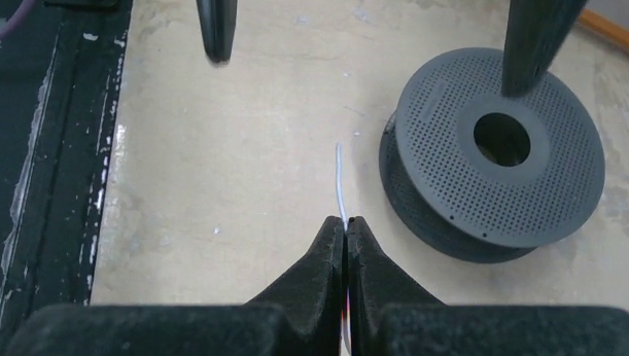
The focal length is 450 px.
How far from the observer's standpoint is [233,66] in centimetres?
47.1

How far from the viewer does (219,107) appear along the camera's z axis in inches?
17.73

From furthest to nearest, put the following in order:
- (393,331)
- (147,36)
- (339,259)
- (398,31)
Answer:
(398,31) > (147,36) > (339,259) > (393,331)

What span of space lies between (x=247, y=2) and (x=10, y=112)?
255mm

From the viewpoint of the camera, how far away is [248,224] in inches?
16.01

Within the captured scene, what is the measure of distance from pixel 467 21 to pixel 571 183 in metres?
0.249

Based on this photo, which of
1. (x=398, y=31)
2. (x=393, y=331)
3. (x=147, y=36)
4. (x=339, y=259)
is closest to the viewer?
(x=393, y=331)

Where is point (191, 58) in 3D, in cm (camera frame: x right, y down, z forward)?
(-12.5, -12.3, 47.0)

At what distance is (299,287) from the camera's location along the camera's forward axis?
0.287 feet

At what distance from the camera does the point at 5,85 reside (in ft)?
1.413

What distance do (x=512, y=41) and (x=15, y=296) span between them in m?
0.397

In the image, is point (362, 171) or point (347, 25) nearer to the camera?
point (362, 171)

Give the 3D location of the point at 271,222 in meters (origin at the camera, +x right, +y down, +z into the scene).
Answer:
(-0.038, 0.040, 0.409)

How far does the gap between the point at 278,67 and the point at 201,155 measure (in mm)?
126

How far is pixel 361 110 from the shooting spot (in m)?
0.464

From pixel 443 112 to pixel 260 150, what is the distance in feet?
0.572

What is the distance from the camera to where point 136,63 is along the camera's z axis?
46.2 centimetres

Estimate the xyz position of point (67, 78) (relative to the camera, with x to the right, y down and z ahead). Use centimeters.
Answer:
(-23.5, -9.5, 44.3)

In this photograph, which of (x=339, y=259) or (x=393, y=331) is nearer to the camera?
(x=393, y=331)

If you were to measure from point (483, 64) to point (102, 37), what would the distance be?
0.380m

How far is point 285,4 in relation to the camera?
51.0cm

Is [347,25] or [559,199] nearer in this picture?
[559,199]

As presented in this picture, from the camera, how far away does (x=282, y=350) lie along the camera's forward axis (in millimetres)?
41
